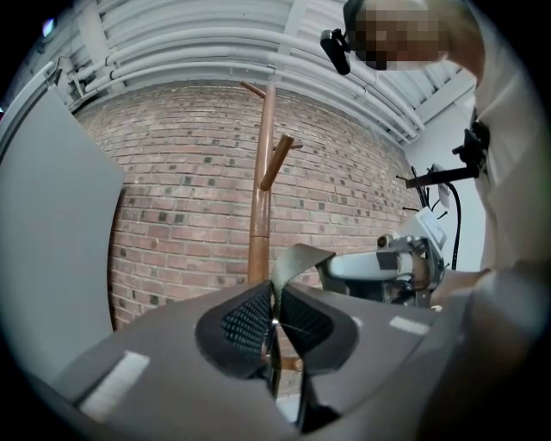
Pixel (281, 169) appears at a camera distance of 25 in.
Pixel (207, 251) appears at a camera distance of 18 in.
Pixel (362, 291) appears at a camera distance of 5 in.
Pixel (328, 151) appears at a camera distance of 30 in.
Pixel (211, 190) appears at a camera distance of 20 in.
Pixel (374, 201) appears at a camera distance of 30 in.
